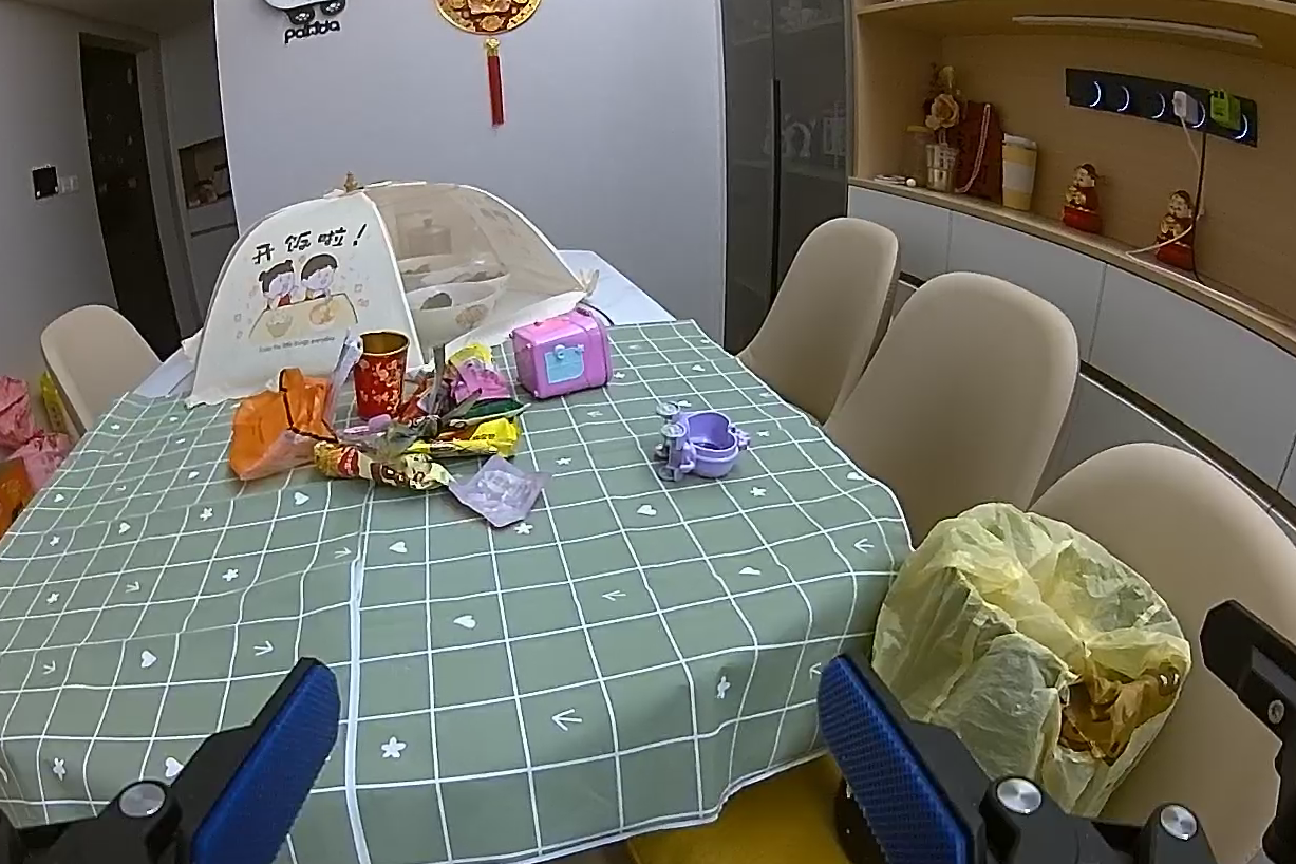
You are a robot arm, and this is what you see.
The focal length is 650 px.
where is the orange bag located at 274,433 relative to the pink toy case located at 561,356 in camera left/right, up/down, forward/back terms? Report lengths in mm. Count right and down and forward as positive. (-288, 87, -86)
Given a 200 millimetres finger opening, is the pink toy case located at 561,356 narrow enough? Return a boolean. True
